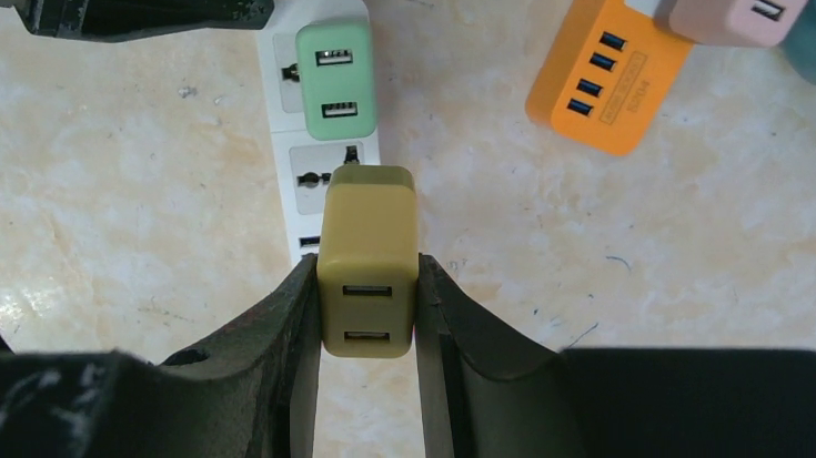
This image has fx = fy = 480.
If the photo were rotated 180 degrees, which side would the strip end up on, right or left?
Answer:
right
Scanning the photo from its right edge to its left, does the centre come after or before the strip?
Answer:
before
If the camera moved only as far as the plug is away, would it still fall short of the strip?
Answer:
yes
